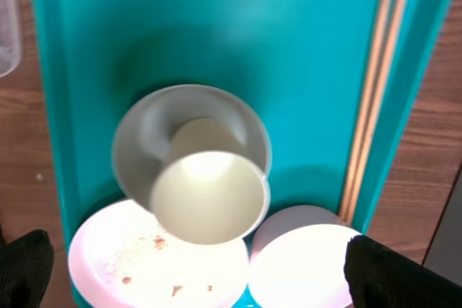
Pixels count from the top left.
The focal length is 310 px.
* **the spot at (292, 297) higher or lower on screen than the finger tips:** lower
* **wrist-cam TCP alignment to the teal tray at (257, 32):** 1.8 inches to the right, 1.6 inches up
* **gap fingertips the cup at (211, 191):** 4.1 inches
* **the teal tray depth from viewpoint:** 9.6 inches
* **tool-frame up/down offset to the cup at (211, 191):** 1.8 inches down
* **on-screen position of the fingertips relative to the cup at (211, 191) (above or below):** below
